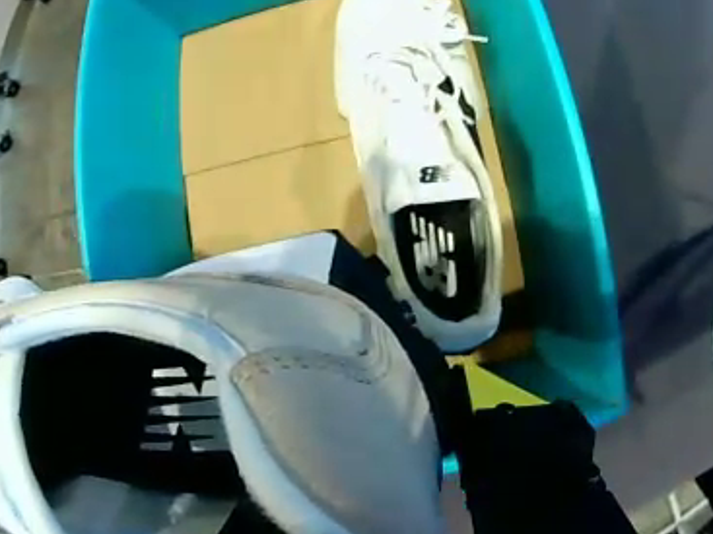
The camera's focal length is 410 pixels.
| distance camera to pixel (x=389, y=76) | 9.2 inches |
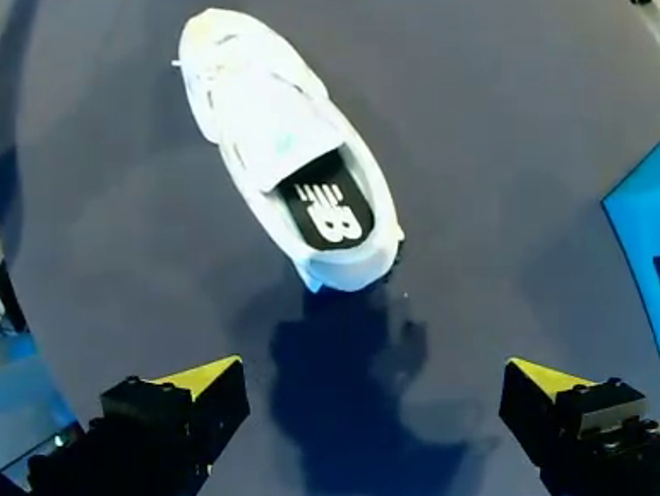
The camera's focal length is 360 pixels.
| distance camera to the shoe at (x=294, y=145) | 8.8 inches |
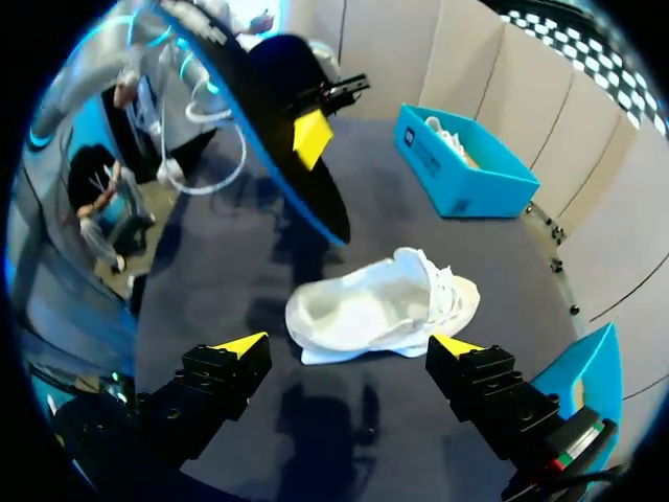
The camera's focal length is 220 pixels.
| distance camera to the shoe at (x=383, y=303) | 11.2 inches |
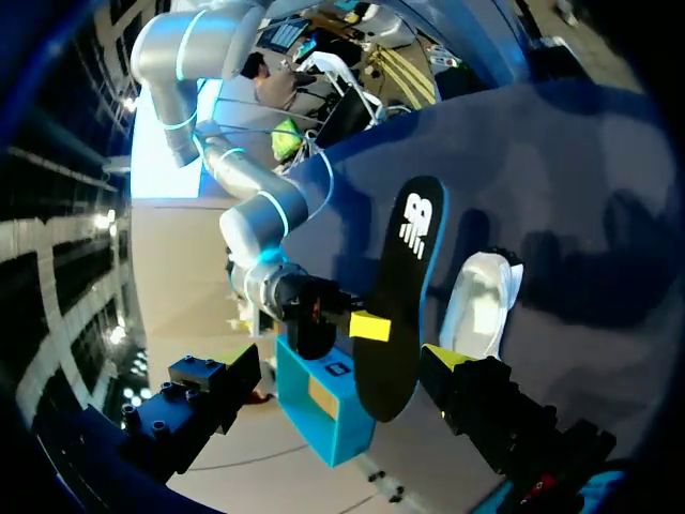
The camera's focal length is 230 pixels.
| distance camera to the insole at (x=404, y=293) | 7.9 inches |
